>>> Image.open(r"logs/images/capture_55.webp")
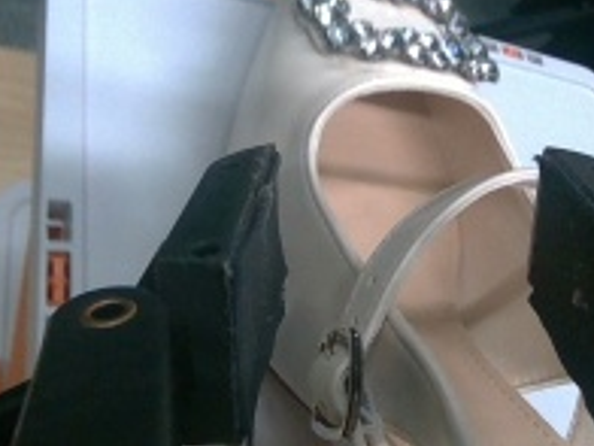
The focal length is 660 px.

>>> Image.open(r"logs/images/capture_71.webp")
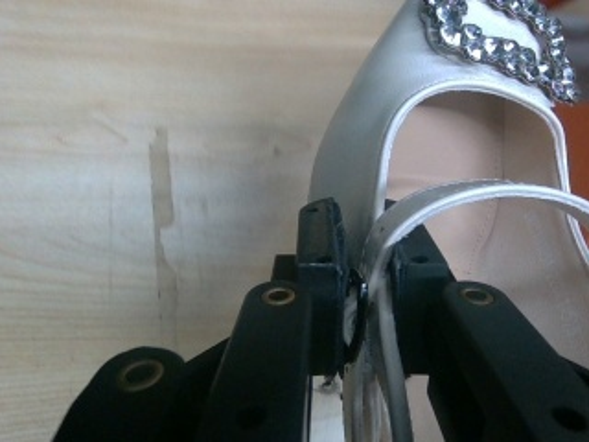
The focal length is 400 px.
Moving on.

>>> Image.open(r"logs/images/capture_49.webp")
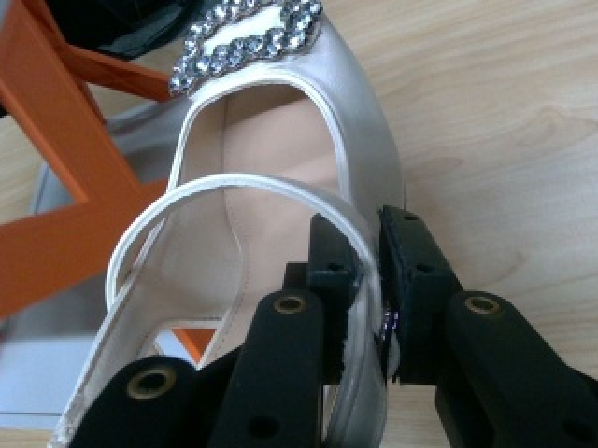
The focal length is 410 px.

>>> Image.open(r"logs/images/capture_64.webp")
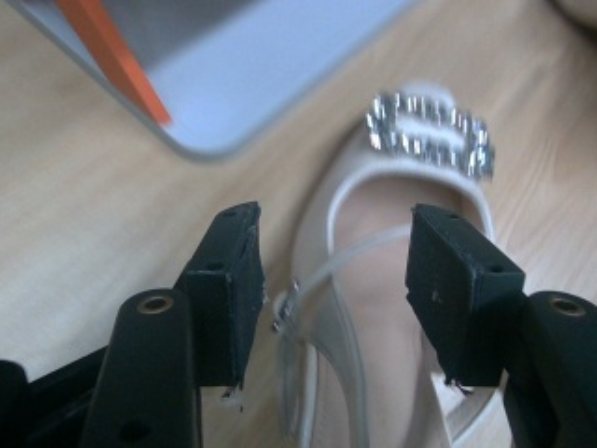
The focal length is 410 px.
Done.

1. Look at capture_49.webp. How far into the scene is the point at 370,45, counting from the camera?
11.1 in
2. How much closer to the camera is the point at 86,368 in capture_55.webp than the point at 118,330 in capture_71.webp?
4.7 in
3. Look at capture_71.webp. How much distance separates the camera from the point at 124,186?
8.0 in
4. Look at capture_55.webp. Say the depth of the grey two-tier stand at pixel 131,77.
6.9 in
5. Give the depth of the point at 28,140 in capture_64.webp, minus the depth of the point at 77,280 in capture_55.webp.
1.8 in
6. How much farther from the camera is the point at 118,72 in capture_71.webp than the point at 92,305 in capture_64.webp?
2.0 in
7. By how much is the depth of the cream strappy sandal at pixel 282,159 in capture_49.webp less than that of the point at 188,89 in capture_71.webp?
2.5 in
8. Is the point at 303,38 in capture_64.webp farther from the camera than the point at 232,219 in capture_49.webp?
yes
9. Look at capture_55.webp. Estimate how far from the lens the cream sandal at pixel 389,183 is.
7.3 in
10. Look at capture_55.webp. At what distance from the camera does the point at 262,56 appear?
6.8 in
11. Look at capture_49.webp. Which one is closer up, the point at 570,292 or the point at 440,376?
the point at 440,376
